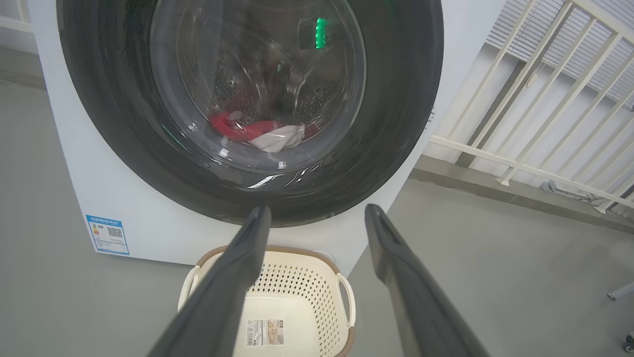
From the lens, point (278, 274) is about 54.7 centimeters away.
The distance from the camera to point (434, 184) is 129.7 centimeters.
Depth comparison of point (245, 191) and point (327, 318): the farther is point (327, 318).
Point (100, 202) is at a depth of 43.6 centimeters.
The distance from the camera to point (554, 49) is 102.2 centimeters.
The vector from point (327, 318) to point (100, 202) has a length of 49.0 centimeters.
